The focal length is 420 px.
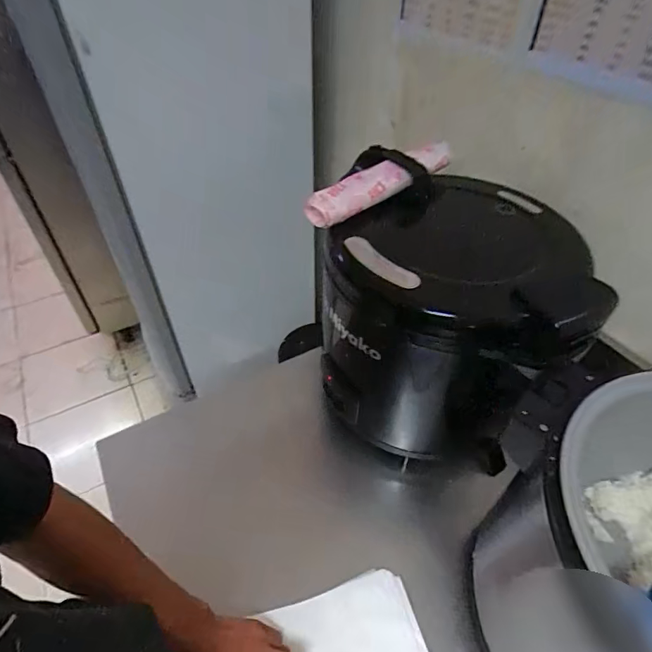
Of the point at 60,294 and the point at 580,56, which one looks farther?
the point at 60,294

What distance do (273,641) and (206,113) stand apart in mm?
763

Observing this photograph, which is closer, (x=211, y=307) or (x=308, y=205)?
(x=308, y=205)

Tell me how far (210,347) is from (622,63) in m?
1.099

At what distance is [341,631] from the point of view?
55.3cm

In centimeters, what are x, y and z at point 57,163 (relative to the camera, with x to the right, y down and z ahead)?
(-73.1, -44.4, 114.9)

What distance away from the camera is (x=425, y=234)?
2.306 feet

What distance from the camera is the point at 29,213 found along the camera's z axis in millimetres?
1345

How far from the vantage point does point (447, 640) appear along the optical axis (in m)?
0.613

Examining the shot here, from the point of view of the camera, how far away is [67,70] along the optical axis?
0.727 m

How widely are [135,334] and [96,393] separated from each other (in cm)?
31.2

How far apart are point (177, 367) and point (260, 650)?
996mm

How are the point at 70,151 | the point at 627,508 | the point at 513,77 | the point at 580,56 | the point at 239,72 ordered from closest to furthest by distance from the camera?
1. the point at 239,72
2. the point at 627,508
3. the point at 580,56
4. the point at 513,77
5. the point at 70,151

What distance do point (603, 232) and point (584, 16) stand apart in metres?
0.321

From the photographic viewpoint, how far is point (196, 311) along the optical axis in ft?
3.770

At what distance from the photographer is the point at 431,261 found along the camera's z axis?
2.408 feet

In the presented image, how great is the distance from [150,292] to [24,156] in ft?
1.755

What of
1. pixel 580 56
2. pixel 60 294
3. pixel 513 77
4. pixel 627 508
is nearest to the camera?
pixel 627 508

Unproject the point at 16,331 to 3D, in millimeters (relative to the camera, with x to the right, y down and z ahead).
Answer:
(-1474, 29, 2013)

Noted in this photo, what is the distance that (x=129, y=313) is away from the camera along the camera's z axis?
164.5 cm

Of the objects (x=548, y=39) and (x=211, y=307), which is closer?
(x=548, y=39)

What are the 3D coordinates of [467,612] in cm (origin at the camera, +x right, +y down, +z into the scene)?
(20.6, 41.9, 61.7)

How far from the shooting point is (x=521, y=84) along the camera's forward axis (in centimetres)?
75.8
